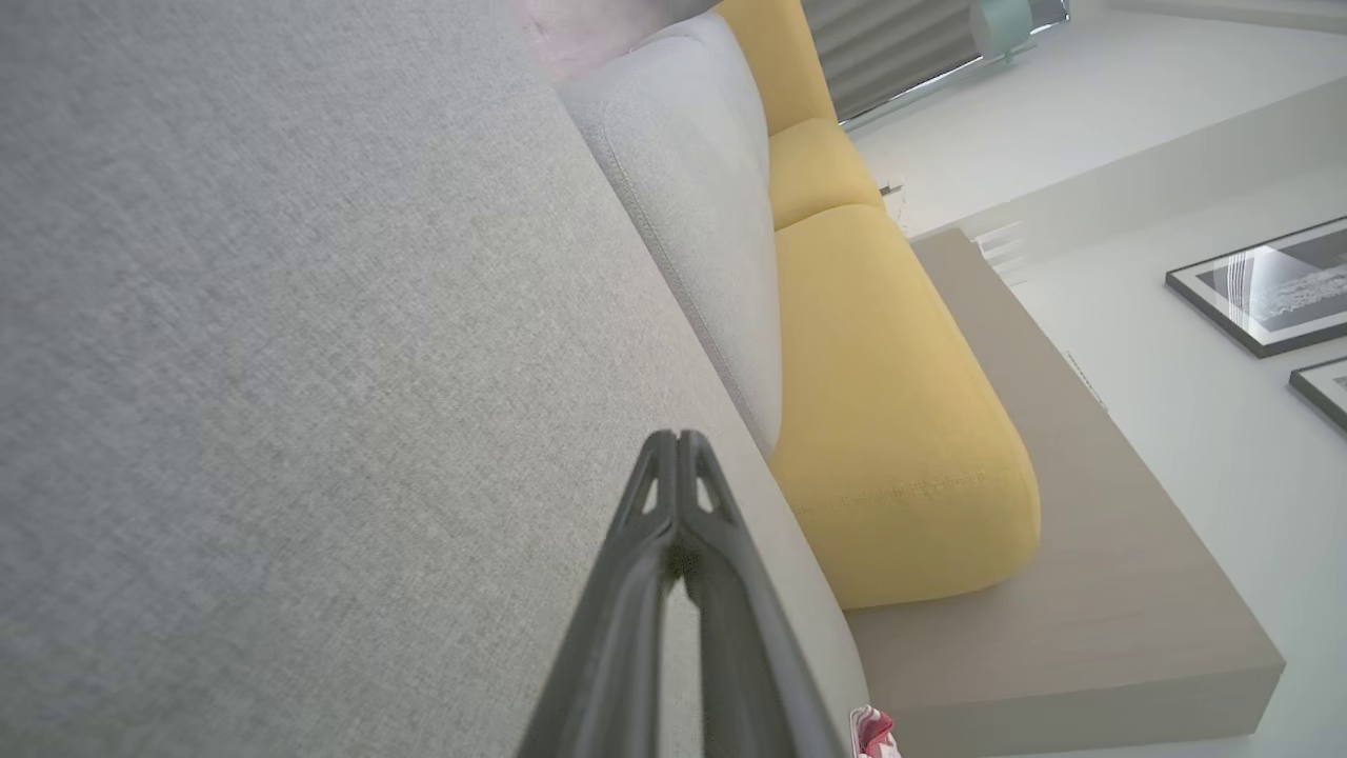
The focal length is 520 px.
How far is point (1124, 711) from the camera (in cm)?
69.7
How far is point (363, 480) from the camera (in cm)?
14.7
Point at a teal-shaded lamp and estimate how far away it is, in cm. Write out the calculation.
Pixel: (993, 35)
Opposite edges: (971, 30), (1030, 30)
Size in pixels = 1030 - 971 = 59 px
Real size ≈ 27.8 cm
Distance from the camera = focal length × real size / size in pixels = 520 × 27.8 / 59 = 245.0 cm
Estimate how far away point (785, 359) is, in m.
1.06
